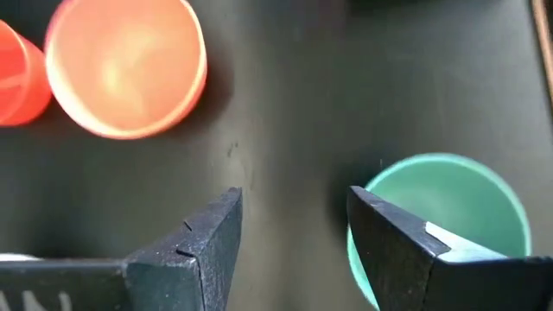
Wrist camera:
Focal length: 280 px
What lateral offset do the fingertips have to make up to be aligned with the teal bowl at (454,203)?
Right by 17.0 cm
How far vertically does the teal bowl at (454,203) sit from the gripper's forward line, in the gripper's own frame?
Down by 9.0 cm
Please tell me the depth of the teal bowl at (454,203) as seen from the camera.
28.5 cm
